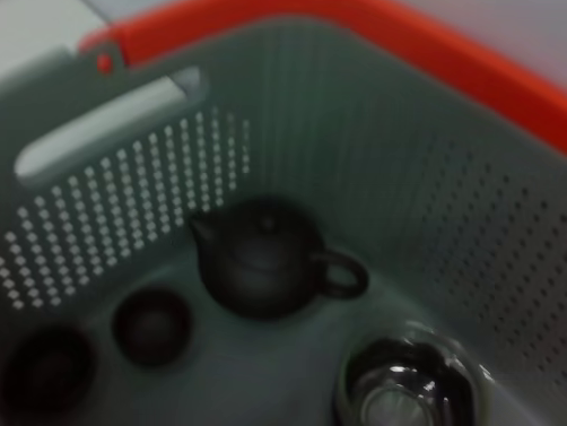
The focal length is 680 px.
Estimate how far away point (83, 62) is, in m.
0.319
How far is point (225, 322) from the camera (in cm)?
43.1
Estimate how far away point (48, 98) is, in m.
0.313
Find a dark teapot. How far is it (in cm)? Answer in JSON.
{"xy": [264, 259], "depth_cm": 41.3}
